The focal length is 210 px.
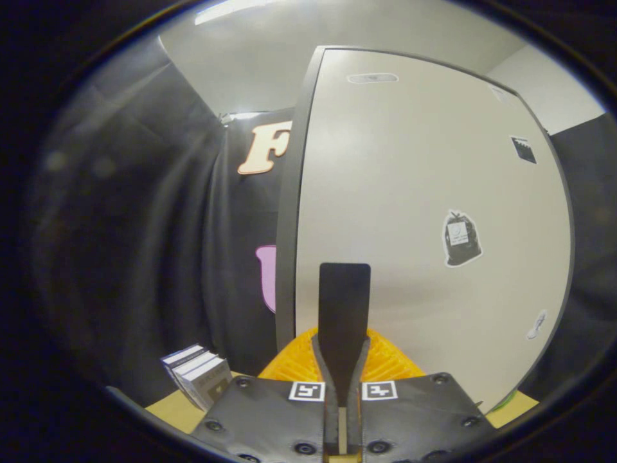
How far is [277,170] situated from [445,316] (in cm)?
76.3

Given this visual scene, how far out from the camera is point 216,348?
65.6cm

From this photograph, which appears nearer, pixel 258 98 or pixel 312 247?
pixel 312 247

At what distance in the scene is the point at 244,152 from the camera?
0.84 meters

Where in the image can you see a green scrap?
[506, 400]

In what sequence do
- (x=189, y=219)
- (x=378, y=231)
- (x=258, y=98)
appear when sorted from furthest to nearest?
(x=258, y=98) > (x=189, y=219) > (x=378, y=231)

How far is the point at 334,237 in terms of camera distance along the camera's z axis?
143mm

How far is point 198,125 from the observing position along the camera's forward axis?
712mm

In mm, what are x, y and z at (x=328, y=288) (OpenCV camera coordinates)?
(10, 34, 107)

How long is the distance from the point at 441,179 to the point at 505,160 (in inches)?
3.73

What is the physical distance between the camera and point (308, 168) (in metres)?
0.15

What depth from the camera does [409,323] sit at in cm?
12.8

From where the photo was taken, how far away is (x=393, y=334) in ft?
0.42

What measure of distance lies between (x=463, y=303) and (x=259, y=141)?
0.93 m

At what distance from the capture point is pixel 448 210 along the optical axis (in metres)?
0.13

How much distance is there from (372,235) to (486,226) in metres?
0.10

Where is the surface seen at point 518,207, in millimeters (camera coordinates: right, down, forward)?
(192, -30, 120)
